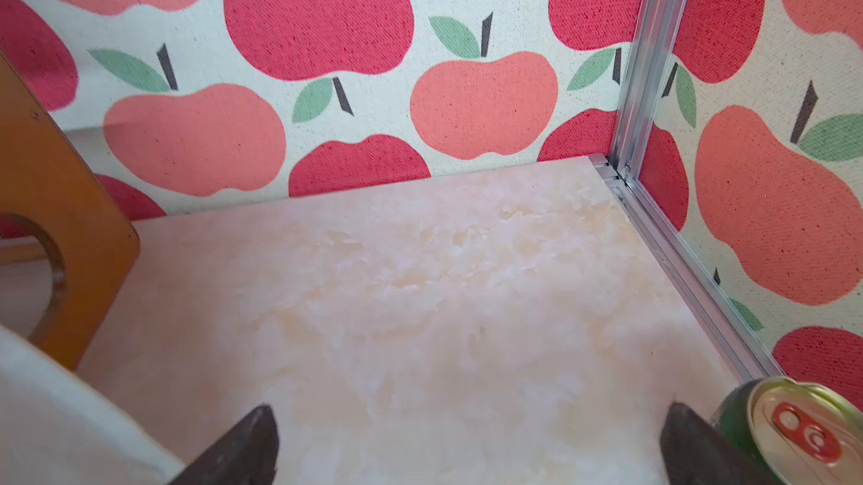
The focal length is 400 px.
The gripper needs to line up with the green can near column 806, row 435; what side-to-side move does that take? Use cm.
15.0 cm right
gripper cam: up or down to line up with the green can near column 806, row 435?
down
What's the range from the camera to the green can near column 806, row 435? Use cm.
about 17.5 cm
